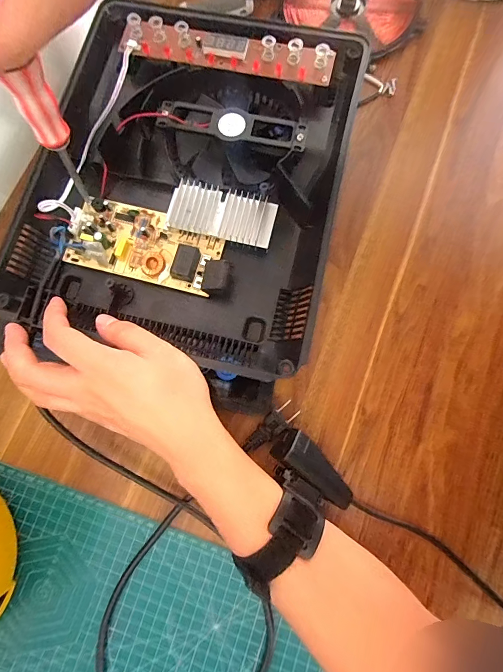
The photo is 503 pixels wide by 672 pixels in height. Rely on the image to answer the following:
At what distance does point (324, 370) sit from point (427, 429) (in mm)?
107

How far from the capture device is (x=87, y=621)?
0.30m

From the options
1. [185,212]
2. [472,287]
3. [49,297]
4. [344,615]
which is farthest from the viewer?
[472,287]

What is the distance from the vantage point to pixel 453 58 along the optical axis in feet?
1.38

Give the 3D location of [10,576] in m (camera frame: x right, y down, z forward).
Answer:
(-0.204, 0.202, 0.290)

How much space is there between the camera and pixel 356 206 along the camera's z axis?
0.38 metres

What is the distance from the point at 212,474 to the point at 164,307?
16.0 cm

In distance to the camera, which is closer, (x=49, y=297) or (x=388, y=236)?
(x=49, y=297)

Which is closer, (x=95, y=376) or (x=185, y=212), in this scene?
(x=95, y=376)

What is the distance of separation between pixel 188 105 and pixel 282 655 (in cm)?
49.7

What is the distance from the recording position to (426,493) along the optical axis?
0.33 m

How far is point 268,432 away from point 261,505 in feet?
0.27

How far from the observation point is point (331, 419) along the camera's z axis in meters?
0.34

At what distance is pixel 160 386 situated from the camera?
0.790 feet

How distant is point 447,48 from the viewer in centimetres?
42.2

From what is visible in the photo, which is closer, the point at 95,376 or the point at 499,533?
the point at 95,376

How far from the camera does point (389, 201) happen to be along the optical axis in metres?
0.38

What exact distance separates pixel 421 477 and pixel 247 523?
17.7cm

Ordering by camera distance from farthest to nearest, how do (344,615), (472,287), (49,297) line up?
(472,287), (49,297), (344,615)

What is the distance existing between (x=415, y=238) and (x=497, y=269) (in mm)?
85

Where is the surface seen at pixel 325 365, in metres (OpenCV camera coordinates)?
(0.071, 0.028, 0.347)

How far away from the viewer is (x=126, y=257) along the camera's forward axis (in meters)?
0.33

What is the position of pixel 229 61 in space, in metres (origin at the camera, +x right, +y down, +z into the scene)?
(-0.023, -0.268, 0.346)
